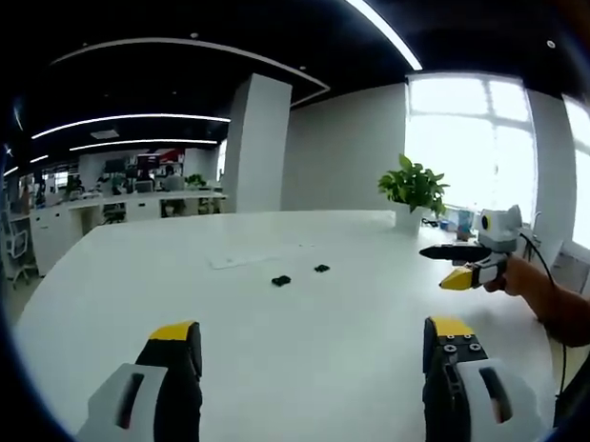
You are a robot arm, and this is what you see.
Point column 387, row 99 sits 220.7 centimeters from the camera.
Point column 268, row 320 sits 23.0 centimeters from the camera.
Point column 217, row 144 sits 534.3 centimeters from the camera.
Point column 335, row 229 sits 78.3 centimeters from the camera.
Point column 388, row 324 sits 22.2 centimeters from the camera.
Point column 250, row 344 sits 18.5 centimeters from the camera.
